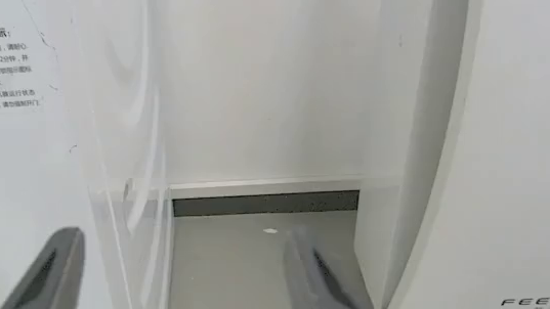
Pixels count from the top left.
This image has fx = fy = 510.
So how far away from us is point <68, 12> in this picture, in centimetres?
30.5 centimetres.
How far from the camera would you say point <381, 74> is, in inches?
26.0 inches.
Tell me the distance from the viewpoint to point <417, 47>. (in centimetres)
54.0 centimetres from the camera.
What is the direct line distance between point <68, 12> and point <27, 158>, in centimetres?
The distance is about 9.4 centimetres.
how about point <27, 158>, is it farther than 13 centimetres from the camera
Yes
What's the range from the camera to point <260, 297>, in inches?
Close to 31.0 inches.
